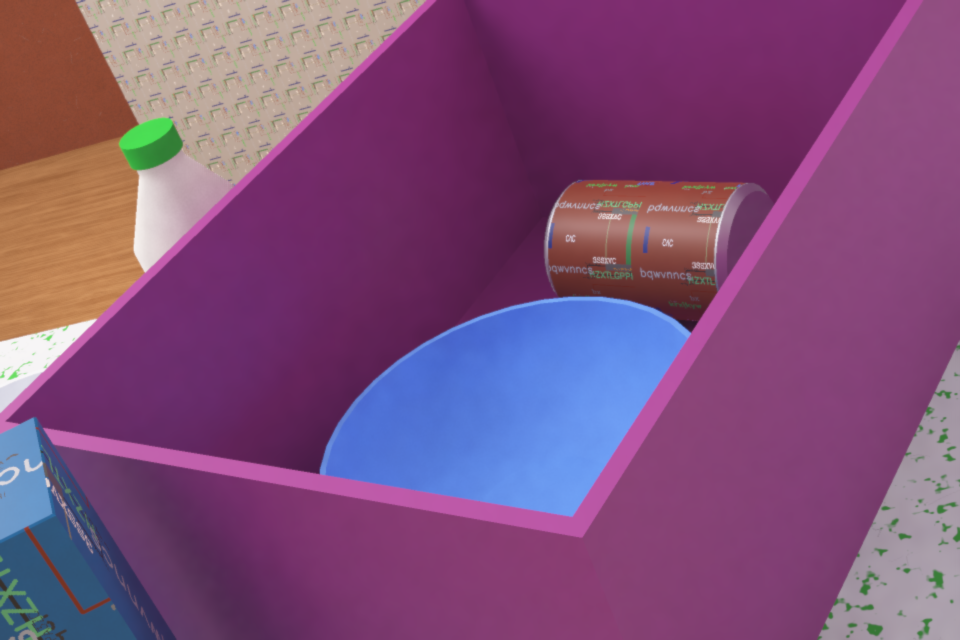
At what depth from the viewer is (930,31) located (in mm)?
699

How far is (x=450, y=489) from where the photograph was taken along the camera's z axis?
779mm

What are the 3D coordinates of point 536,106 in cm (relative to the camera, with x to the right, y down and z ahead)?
(3.4, -12.7, 92.3)

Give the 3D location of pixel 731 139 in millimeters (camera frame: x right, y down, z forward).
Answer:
(141, -101, 864)

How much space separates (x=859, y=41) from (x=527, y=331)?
223 mm

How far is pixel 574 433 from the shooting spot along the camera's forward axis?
2.577 ft

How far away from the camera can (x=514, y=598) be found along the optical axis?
0.525 metres

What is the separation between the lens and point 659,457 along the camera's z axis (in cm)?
51.9

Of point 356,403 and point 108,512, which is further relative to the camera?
point 356,403

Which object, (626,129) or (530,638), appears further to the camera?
(626,129)

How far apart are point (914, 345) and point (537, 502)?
0.636ft

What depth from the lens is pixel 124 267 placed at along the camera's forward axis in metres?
3.079

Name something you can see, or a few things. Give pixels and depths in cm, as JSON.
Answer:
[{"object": "can", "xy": [651, 240], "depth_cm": 80.0}]

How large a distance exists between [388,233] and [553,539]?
0.392m

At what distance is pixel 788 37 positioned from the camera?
802mm

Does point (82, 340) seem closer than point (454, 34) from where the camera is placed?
Yes

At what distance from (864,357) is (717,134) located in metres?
0.240

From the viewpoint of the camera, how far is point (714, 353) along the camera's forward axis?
1.794 ft
